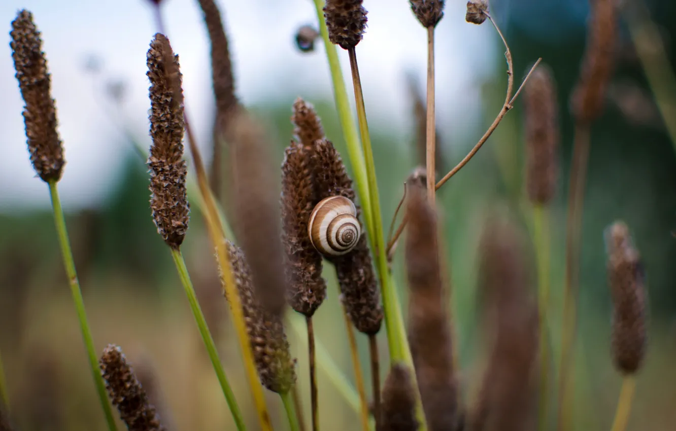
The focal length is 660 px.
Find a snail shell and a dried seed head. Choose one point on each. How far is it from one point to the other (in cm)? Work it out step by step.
Snail shell: pixel (335, 226), depth ≈ 17.4 cm
Dried seed head: pixel (168, 144), depth ≈ 17.7 cm
Offset in the image plane ≈ 5.0 cm
Depth offset = 17.7 - 17.4 = 0.3 cm
Distance = √(offset in the image plane² + depth offset²) = √(5.0² + 0.3²) = 5.0 cm
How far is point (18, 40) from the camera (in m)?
0.189
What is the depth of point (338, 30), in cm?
16.7
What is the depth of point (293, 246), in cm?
17.3
